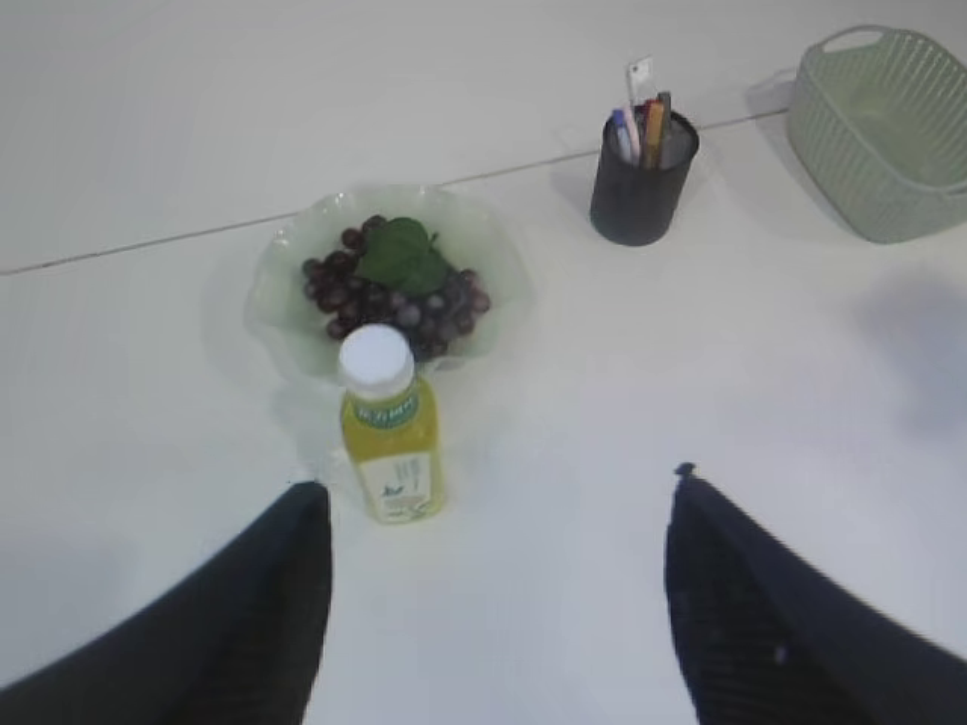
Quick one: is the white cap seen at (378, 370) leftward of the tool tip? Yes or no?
yes
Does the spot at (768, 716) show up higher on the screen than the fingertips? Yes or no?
No.
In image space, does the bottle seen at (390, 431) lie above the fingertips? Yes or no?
Yes.
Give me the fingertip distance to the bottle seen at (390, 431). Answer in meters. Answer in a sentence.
From the end effector fingertips to the bottle seen at (390, 431) it is 0.33 meters.
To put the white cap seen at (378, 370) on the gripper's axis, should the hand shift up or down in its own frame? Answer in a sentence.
In the end effector's frame, pointing straight at the white cap seen at (378, 370) requires the gripper to move down.
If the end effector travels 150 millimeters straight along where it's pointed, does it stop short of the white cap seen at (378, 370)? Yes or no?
yes
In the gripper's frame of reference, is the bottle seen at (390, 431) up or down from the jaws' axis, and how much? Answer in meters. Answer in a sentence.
For the arm to point straight at the bottle seen at (390, 431), its up/down shift in the gripper's frame is 0.14 meters down.
